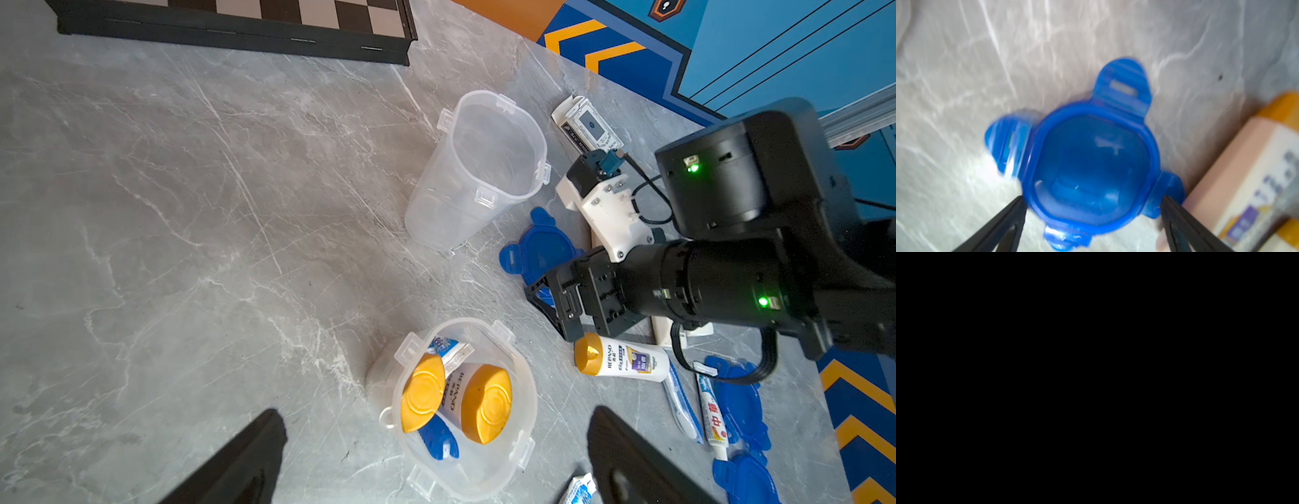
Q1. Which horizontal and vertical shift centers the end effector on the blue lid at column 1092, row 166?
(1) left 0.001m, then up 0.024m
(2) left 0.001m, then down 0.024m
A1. 1

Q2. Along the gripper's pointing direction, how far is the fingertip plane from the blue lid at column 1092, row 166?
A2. 0.006m

